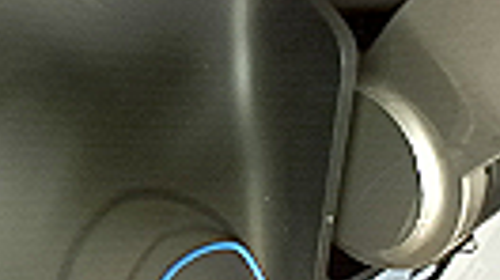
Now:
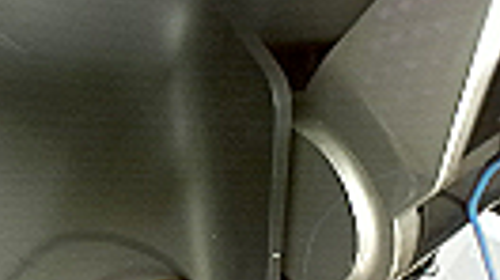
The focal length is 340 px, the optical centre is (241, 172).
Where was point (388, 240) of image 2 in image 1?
[455, 196]
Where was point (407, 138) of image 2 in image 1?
[483, 90]
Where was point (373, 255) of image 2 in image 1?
[437, 213]
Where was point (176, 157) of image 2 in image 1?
[234, 117]
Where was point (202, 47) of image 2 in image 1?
[265, 3]
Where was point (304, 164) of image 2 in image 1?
[366, 123]
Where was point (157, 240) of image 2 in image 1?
[214, 200]
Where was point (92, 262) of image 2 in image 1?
[155, 219]
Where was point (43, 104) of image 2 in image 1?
[116, 58]
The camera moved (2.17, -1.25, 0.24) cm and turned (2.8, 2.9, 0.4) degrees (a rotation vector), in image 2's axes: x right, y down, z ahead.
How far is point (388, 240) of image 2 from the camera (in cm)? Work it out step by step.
In image 1: (455, 196)
Lens distortion: small
Corrected for the turn = (455, 196) rotated by (-2.8, -2.9, -0.4) degrees = (433, 210)
Shift in x = 433 - 388 = 45 px
Pixels from centre = 433 - 241 = 192 px
Depth = (focal length · move right - pixels from centre · move ahead) / shift = (340 · 2.17 - 192 · 0.24) / 45 = (737.8 - 46.08) / 45 = 691.72 / 45 = 15.4 cm
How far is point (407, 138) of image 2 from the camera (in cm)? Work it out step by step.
In image 1: (483, 90)
Lens distortion: small
Corrected for the turn = (483, 90) rotated by (-2.8, -2.9, -0.4) degrees = (455, 108)
Shift in x = 455 - 407 = 48 px
Pixels from centre = 455 - 241 = 214 px
Depth = (focal length · move right - pixels from centre · move ahead) / shift = (340 · 2.17 - 214 · 0.24) / 48 = (737.8 - 51.36) / 48 = 686.44 / 48 = 14.3 cm
